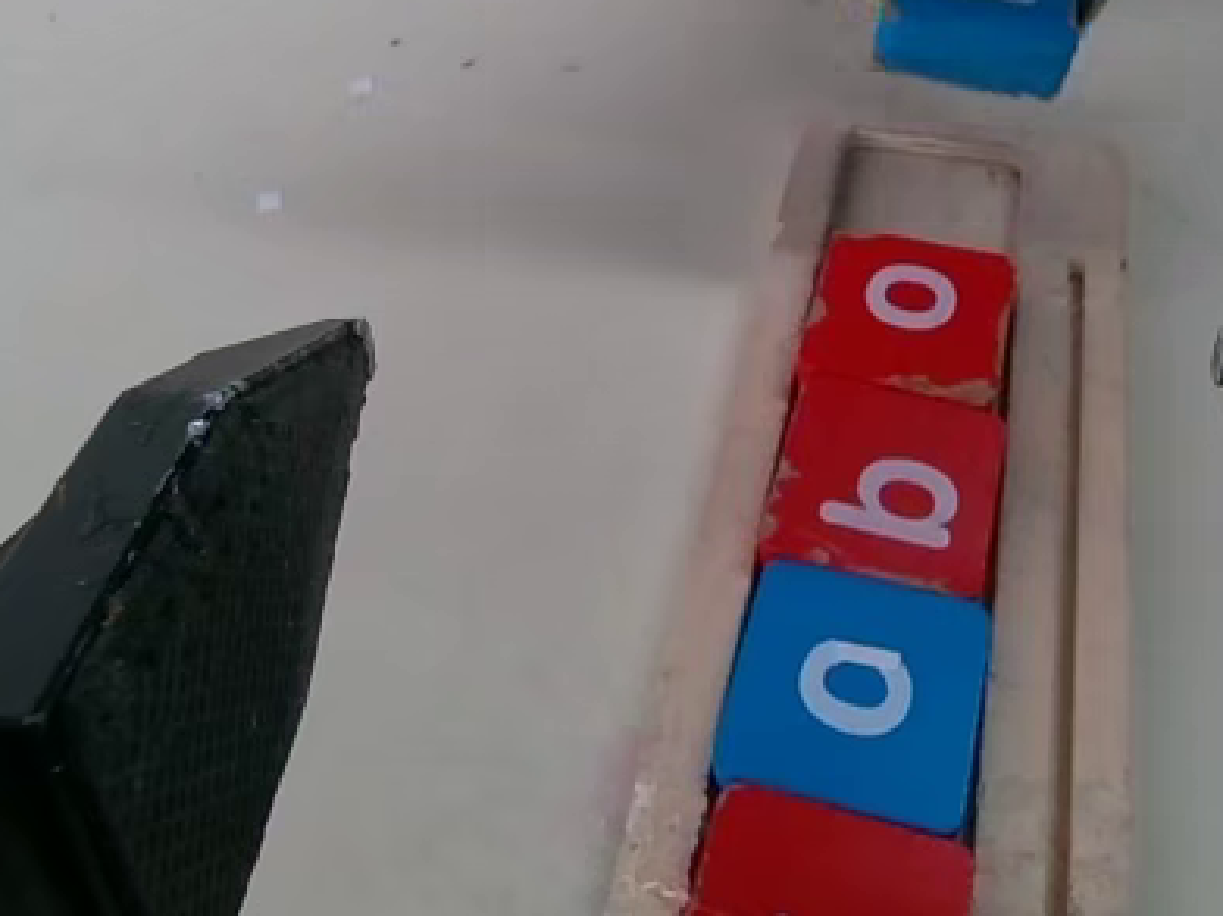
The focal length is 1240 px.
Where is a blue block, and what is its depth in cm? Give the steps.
Pixel: (855, 695)
Opposite edges: (735, 668), (976, 721)
Apparent span = √((976 − 735)² + (721 − 668)²) = 247 px
Actual span ≈ 3.1 cm
Depth = focal length × actual span ÷ apparent span = 1240 × 3.1 ÷ 247 = 15.6 cm
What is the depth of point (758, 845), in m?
0.145
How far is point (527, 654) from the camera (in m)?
0.162
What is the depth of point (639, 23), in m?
0.254
